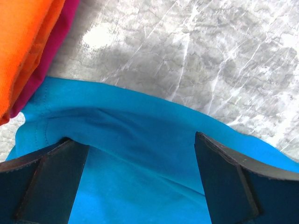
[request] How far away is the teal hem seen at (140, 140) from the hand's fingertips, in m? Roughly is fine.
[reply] The fingertips are 0.01 metres from the teal hem seen at (140, 140).
